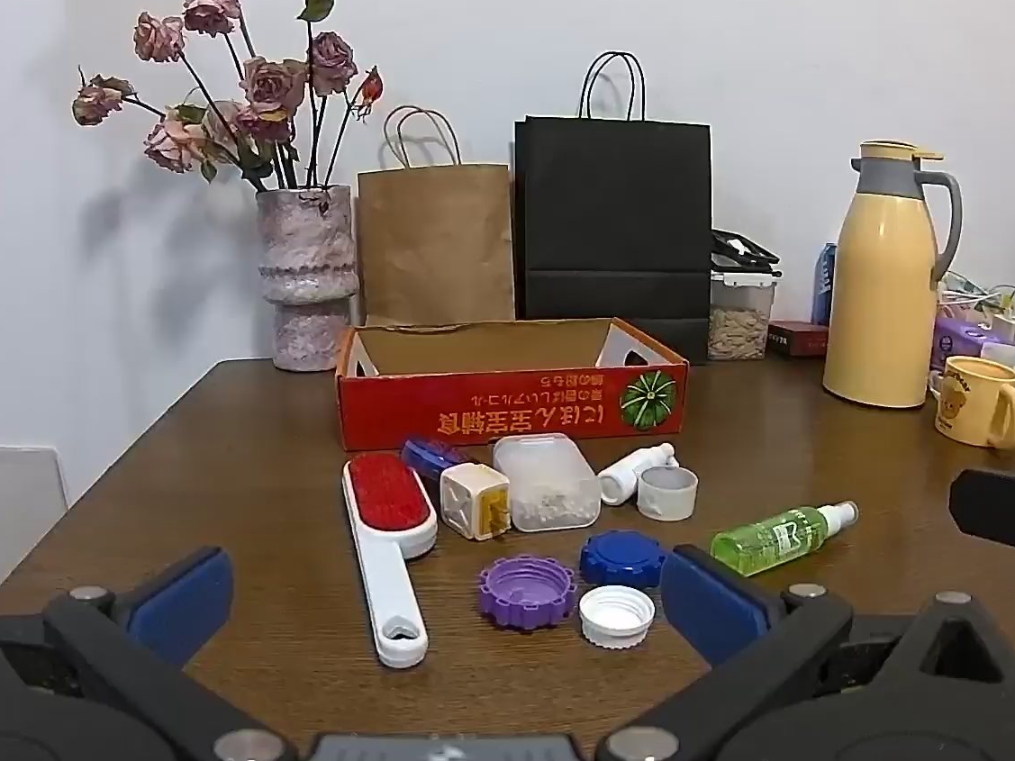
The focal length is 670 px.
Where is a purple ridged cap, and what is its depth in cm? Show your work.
Location: (525, 593)
Opposite edges: (477, 593), (575, 593)
Apparent size = 575 − 477 = 98 px
Actual size ≈ 5.5 cm
Depth = focal length × actual size ÷ apparent size = 670 × 5.5 ÷ 98 = 37.6 cm
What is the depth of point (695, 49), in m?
0.885
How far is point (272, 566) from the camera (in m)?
0.429
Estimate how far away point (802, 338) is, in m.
0.903
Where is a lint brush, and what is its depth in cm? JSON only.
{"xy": [388, 532], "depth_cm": 42.3}
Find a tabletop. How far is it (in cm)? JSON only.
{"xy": [237, 434], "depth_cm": 67.0}
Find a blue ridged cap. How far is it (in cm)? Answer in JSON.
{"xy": [620, 558], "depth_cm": 39.6}
